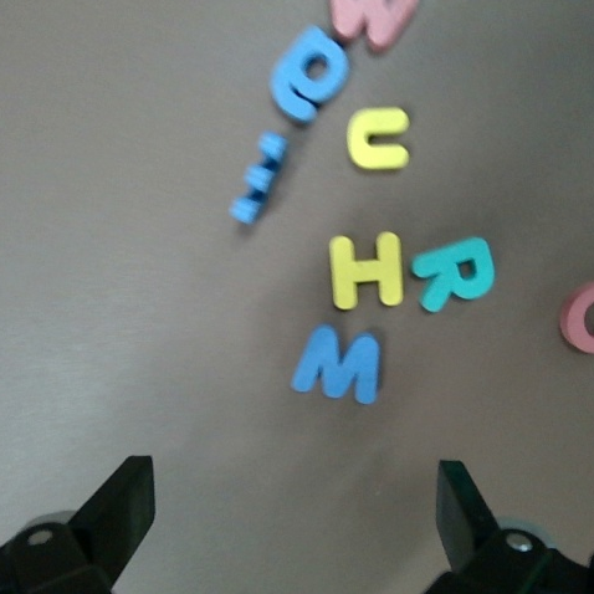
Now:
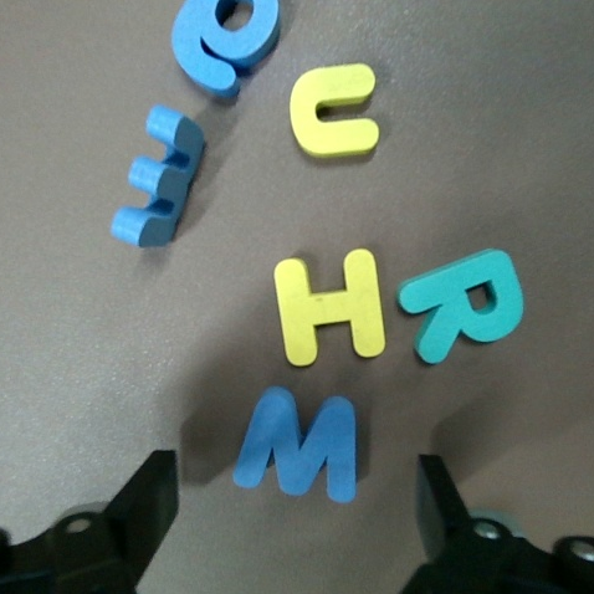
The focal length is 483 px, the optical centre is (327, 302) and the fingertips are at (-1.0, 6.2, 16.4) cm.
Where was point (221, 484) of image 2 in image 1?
[282, 389]
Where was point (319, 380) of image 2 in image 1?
[355, 320]
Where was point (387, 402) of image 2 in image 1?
[399, 336]
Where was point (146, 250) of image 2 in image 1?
[242, 224]
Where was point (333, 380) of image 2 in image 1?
[365, 319]
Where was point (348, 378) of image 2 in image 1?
[375, 318]
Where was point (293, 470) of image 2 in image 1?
[333, 381]
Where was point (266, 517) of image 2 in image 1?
[312, 413]
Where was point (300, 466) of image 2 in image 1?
[338, 379]
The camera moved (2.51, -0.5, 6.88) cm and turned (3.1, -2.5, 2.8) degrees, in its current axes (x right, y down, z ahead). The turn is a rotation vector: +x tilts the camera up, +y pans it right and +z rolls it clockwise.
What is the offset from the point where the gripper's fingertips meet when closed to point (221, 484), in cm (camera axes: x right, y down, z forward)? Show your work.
In image 1: (282, 389)
Lens distortion: small
Without the rotation = (282, 389) rotated by (-3.1, 2.5, -2.8) degrees = (308, 418)
Shift in x = 308 − 221 = 87 px
Pixels from centre = 308 − 327 = -19 px
Depth = (focal length × move right − pixels from centre × move ahead) / shift = (483 × 2.51 − (-19) × 6.88) / 87 = (1212.33 − (-130.72)) / 87 = 1343.05 / 87 = 15.4 cm
Right of the camera = (x − centre x) × depth / focal length = (221 − 327) × 15.4 / 483 = -3.4 cm
Down from the camera = (y − centre y) × depth / focal length = (484 − 302) × 15.4 / 483 = 5.8 cm
Offset = (right, down, depth) − fingertips = (-3.4, 5.8, 15.4) − (-1.0, 6.2, 16.4) = (-2.4, -0.4, -1.0) cm
Between the fingers? maybe
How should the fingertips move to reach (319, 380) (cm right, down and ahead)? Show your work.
In image 1: (355, 320)
Lens distortion: small
Without the rotation = (355, 320) rotated by (-3.1, 2.5, -2.8) degrees = (378, 344)
Shift in x = 378 − 319 = 59 px
Pixels from centre = 378 − 327 = 51 px
Depth = (focal length × move right − pixels from centre × move ahead) / shift = (483 × 2.51 − 51 × 6.88) / 59 = (1212.33 − 350.88) / 59 = 861.45 / 59 = 14.6 cm
Right of the camera = (x − centre x) × depth / focal length = (319 − 327) × 14.6 / 483 = -0.2 cm
Down from the camera = (y − centre y) × depth / focal length = (380 − 302) × 14.6 / 483 = 2.4 cm
Offset = (right, down, depth) − fingertips = (-0.2, 2.4, 14.6) − (-1.0, 6.2, 16.4) = (0.8, -3.8, -1.8) cm
Between the fingers? no
